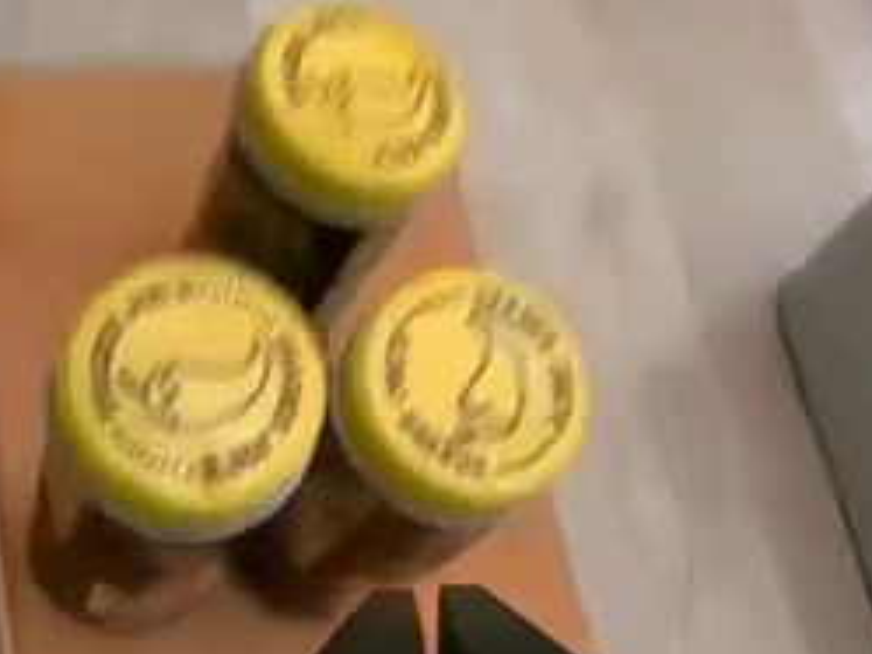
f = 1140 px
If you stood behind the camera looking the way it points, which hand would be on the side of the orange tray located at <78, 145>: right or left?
Left
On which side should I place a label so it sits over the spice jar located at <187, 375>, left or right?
Left
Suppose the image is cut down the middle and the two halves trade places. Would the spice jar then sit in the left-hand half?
No
